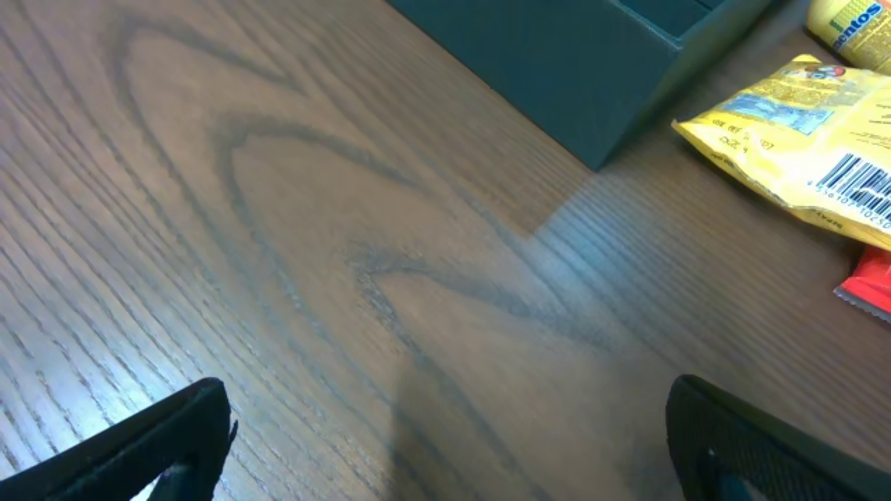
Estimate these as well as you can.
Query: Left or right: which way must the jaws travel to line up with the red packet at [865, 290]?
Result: right
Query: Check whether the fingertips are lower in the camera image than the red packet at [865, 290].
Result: yes
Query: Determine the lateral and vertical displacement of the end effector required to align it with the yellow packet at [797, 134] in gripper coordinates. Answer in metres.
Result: right 0.166 metres, then up 0.033 metres
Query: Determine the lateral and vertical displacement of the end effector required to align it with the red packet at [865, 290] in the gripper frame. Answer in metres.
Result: right 0.196 metres, then down 0.033 metres
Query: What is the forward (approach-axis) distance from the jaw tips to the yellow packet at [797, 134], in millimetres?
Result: 143 millimetres
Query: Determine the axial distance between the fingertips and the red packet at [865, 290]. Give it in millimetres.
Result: 110 millimetres
